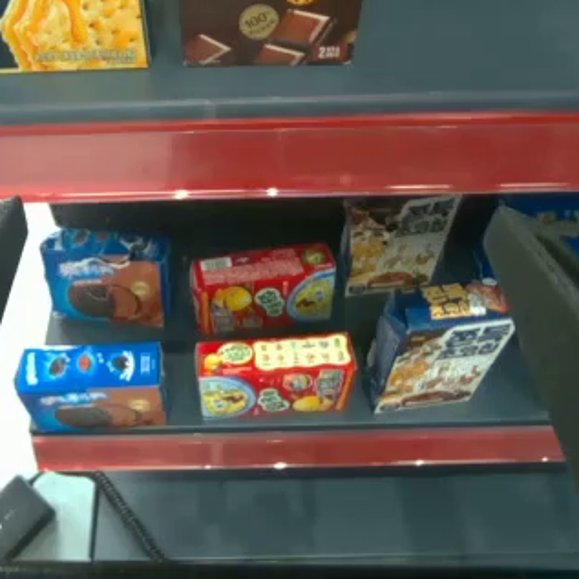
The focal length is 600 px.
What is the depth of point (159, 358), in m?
0.535
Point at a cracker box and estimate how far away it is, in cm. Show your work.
Pixel: (267, 377)
Edge pixels: (199, 381), (354, 371)
Span in the image = √((354 - 199)² + (381 - 371)²) = 155 px
Physical span ≈ 13.8 cm
Depth = focal length × physical span / span in the image = 600 × 13.8 / 155 = 53.4 cm
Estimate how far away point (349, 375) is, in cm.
54.0
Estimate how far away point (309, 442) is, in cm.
58.3
